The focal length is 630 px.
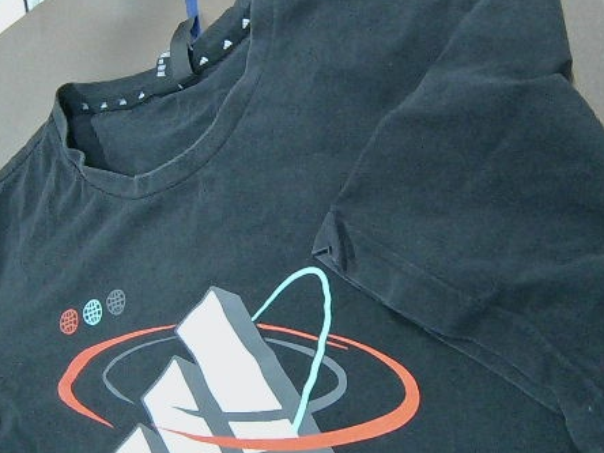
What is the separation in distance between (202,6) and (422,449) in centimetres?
32.4

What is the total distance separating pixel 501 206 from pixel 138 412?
25.8 centimetres

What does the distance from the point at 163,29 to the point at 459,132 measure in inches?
9.94

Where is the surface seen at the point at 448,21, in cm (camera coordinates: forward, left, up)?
(33.2, -7.7, 10.9)

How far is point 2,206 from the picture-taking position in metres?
0.52

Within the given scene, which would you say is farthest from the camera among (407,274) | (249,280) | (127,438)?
(127,438)

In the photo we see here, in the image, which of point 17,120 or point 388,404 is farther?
point 17,120

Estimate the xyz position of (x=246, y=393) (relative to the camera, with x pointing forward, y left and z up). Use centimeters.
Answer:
(35.8, 3.1, -9.5)

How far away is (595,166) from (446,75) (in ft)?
0.30

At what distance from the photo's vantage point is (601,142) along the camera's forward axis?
0.868 feet

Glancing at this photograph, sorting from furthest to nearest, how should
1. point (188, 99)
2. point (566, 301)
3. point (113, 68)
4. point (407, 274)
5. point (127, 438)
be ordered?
1. point (113, 68)
2. point (188, 99)
3. point (127, 438)
4. point (407, 274)
5. point (566, 301)

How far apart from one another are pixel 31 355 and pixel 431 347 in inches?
12.07

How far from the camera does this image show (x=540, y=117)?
282 mm

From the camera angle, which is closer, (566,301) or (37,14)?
(566,301)

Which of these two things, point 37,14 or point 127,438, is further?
point 37,14

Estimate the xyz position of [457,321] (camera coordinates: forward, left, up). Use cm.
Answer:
(29.2, -7.3, -4.5)

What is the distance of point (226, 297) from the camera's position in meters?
0.38

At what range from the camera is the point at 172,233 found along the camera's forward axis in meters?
0.41

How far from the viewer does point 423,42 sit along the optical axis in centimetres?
33.7

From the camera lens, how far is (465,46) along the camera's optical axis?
31.8 centimetres

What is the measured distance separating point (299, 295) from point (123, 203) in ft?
0.53

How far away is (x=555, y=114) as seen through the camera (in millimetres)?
277

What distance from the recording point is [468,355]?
29.5cm
